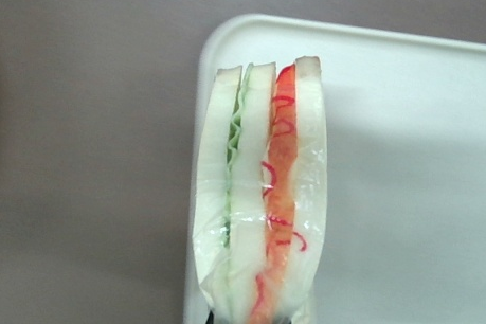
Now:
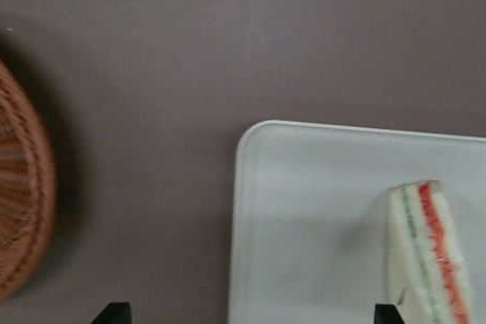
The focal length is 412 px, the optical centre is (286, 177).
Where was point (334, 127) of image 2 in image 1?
[354, 36]
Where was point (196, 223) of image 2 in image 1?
[144, 177]
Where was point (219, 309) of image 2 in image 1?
[176, 303]
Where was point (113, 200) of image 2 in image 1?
[24, 136]
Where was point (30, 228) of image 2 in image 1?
out of view
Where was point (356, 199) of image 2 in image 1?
[381, 152]
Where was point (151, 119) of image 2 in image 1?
[79, 12]
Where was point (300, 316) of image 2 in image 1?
hidden
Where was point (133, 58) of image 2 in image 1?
out of view
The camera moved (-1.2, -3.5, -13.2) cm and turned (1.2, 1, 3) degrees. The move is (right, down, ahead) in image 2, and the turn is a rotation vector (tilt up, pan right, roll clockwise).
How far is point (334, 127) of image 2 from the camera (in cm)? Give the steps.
In image 1: (354, 36)
Lens distortion: small
With the camera's turn undone = (354, 36) rotated by (-1.2, -1, -3) degrees = (339, 43)
Disparity in y = 43 - 127 = -84 px
Pixels from centre = 43 - 177 = -134 px
Depth = (focal length · move down - pixels from centre · move ahead) / disparity = (412 · (-3.5) - (-134) · (-13.2)) / (-84) = (-1442 - 1768.8) / (-84) = -3210.8 / (-84) = 38.2 cm
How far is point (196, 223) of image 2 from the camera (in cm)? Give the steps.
In image 1: (144, 177)
Lens distortion: small
With the camera's turn undone = (144, 177) rotated by (-1.2, -1, -3) degrees = (136, 193)
Disparity in x = 136 - 196 = -60 px
Pixels from centre = 136 - 286 = -150 px
Depth = (focal length · move right - pixels from centre · move ahead) / disparity = (412 · (-1.2) - (-150) · (-13.2)) / (-60) = (-494.4 - 1980) / (-60) = -2474.4 / (-60) = 41.2 cm
